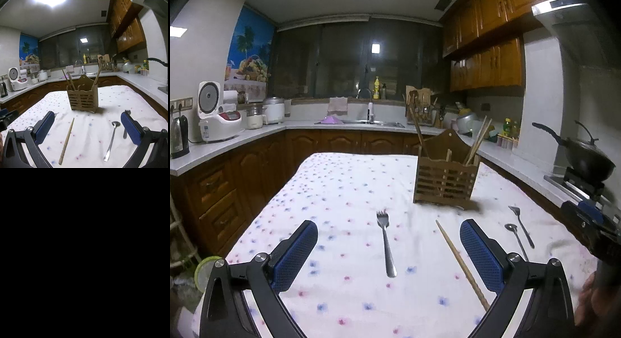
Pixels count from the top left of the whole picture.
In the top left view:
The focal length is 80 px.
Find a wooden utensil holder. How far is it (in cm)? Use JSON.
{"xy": [83, 98], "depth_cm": 38.1}
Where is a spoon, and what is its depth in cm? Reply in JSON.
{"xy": [111, 139], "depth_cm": 20.6}
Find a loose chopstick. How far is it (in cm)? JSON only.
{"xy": [67, 138], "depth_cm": 23.2}
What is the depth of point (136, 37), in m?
0.771
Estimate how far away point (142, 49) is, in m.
1.056
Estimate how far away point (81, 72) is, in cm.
197.0
